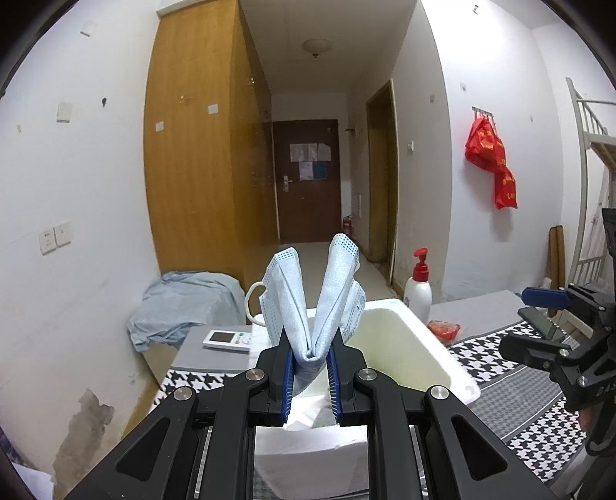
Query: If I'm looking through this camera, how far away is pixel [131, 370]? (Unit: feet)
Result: 3 feet.
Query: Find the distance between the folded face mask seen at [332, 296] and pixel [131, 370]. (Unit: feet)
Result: 4 feet.
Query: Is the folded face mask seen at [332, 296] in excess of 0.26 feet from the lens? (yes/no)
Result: Yes.
